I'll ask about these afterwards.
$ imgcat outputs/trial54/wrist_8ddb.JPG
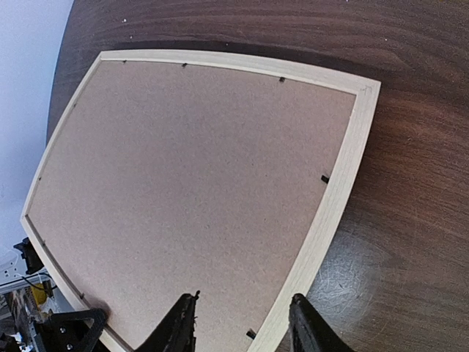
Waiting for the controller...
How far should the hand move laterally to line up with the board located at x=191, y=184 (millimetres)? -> 45 left
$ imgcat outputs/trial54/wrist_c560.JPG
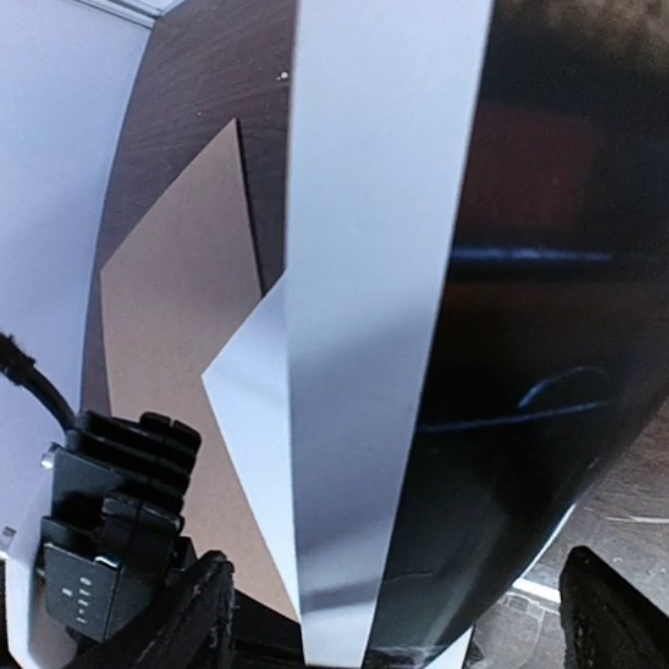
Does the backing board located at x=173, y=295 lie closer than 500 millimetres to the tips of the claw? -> Yes.
